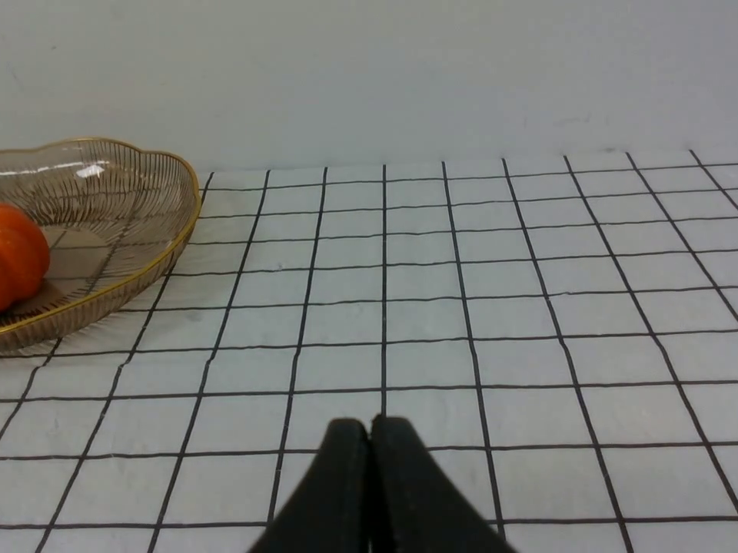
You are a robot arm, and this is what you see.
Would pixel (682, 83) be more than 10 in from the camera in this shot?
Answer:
Yes.
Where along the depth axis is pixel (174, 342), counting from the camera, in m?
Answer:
Around 0.386 m.
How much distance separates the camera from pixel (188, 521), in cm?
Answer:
Around 28.5 cm.
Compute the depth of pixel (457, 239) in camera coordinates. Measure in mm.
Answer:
Around 460 mm.
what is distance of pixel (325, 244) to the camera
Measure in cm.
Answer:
Around 46.5 cm.
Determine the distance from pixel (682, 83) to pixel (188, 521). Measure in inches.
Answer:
Around 18.0 in.
